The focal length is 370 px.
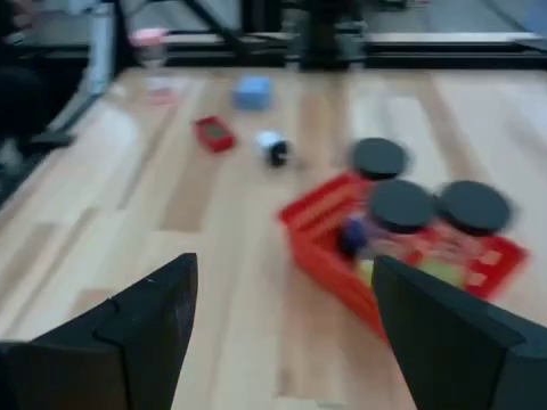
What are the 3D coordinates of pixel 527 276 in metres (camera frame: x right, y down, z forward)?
(0.216, 0.061, 0.328)

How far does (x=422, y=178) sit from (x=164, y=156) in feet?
1.01

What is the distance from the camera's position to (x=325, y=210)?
340mm

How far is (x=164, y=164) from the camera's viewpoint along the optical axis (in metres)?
0.45

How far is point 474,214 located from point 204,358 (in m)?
0.21

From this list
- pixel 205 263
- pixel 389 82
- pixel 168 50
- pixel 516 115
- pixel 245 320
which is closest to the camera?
pixel 245 320

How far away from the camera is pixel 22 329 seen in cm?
28.4

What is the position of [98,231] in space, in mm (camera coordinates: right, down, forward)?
(-178, 27, 364)

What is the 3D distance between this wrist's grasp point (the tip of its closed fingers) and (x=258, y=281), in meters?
0.22

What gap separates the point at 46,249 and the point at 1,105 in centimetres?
100.7

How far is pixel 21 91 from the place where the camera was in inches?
41.55

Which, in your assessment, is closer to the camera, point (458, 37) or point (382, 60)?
point (382, 60)

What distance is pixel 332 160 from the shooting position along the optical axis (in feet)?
1.49

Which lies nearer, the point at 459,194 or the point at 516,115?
the point at 459,194

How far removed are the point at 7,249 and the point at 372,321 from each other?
0.34 metres

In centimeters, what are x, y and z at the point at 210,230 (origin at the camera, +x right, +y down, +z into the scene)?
(-6.4, 2.6, 36.6)

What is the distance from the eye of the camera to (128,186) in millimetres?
418

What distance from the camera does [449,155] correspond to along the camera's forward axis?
45.9 centimetres

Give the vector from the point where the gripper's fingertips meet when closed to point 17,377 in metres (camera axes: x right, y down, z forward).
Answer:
(-0.029, -0.001, -0.074)

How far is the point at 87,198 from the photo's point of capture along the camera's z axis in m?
0.40

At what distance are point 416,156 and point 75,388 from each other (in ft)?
1.52

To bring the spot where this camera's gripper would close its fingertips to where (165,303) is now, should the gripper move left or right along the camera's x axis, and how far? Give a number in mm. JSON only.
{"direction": "left", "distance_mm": 26}

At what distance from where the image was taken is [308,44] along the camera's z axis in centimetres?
63.3

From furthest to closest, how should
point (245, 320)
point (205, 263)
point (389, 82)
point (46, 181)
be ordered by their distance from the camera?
point (389, 82) > point (46, 181) > point (205, 263) > point (245, 320)

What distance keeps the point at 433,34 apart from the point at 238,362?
720 millimetres

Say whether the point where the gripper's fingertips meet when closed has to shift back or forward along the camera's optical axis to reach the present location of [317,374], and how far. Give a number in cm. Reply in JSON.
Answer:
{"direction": "forward", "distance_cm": 15.4}

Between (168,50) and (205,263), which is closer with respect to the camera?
(205,263)
